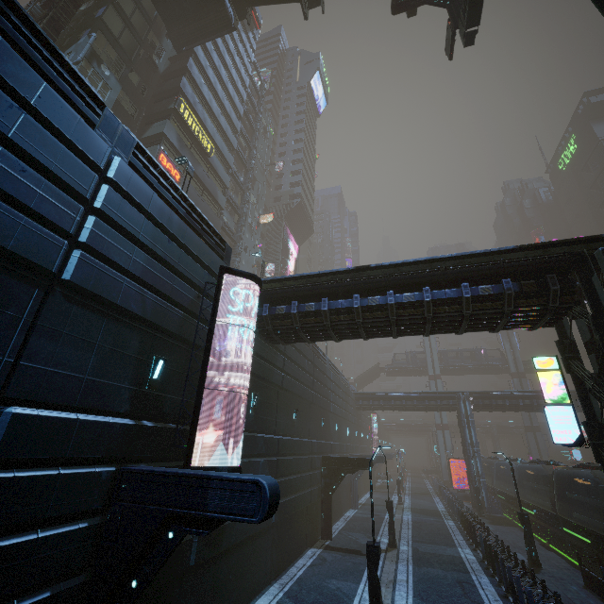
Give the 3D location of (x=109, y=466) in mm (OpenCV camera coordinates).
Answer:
(-4179, 3566, 6539)

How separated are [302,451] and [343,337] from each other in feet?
28.8

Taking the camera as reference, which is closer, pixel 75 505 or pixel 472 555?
pixel 75 505

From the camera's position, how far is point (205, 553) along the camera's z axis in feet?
29.9

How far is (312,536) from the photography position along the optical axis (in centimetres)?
1919

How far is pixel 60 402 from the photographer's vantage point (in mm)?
5895

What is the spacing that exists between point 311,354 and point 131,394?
618 inches

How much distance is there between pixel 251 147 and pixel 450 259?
38796 millimetres

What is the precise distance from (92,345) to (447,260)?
37.6 ft

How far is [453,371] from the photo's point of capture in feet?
198

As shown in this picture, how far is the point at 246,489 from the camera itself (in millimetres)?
5707

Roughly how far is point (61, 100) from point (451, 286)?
1251cm

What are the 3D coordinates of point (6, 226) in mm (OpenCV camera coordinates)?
(-5040, -1278, 5145)

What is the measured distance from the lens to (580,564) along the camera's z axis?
14859 mm

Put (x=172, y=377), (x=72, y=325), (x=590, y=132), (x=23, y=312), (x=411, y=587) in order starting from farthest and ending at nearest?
(x=590, y=132), (x=411, y=587), (x=172, y=377), (x=72, y=325), (x=23, y=312)

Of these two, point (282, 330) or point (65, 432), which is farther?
point (282, 330)

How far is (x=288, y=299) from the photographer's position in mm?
13383

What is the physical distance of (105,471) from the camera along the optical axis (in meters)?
6.39

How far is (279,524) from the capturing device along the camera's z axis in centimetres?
1475

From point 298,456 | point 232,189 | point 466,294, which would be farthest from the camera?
point 232,189

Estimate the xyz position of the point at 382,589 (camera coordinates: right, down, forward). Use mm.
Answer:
(3524, 12549, 13188)

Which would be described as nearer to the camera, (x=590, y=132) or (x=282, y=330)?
(x=282, y=330)

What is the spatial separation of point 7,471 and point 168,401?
3817 millimetres
